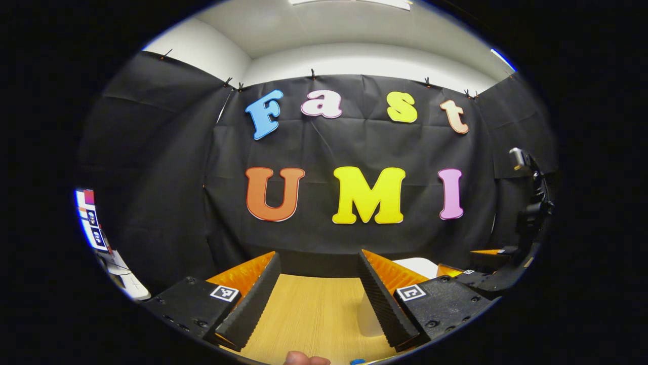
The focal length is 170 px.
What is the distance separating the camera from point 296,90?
77.8 centimetres

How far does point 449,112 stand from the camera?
608 mm

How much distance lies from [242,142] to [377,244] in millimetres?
899

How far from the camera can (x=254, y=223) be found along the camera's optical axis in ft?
2.348

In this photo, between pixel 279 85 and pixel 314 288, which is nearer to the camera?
pixel 314 288

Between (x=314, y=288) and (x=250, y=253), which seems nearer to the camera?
(x=314, y=288)

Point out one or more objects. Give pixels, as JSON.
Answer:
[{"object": "blue scrap", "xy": [358, 362]}, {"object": "bin", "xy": [418, 264]}]

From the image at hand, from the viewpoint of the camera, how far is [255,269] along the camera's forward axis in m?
0.101

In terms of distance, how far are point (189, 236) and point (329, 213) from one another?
734mm

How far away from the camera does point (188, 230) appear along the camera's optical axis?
0.584 metres

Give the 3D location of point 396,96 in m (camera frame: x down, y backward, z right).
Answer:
(-0.603, -0.732, 0.430)

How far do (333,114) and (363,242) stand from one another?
2.336 feet

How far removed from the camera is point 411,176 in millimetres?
693

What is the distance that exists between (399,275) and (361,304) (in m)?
0.570

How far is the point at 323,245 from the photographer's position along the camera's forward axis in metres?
0.683

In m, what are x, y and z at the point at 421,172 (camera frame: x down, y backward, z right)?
(-0.085, -0.686, 0.486)

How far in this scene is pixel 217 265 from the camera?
0.699 meters
